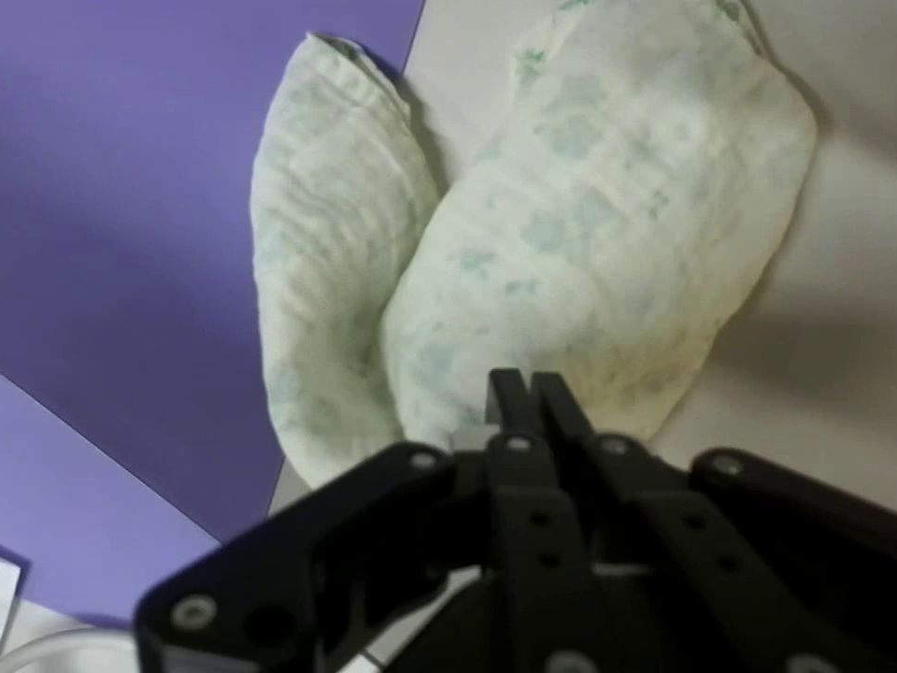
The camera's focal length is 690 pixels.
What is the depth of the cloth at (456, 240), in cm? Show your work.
Real size: about 18.1 cm
Edges: (256, 269), (798, 191)
Size in pixels = sqrt((798 - 256)^2 + (269 - 191)^2) = 548 px
Depth = focal length * real size / size in pixels = 690 * 18.1 / 548 = 22.8 cm
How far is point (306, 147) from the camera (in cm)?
22.9
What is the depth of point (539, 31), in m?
0.237
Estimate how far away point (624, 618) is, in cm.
8.7
